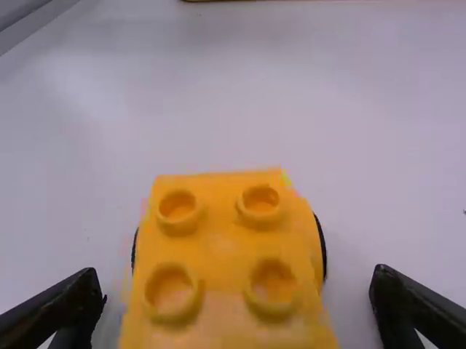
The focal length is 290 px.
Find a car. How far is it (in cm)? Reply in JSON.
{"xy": [222, 248], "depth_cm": 7.2}
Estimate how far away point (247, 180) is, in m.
0.09
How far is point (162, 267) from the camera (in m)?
0.07
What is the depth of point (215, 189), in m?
0.08
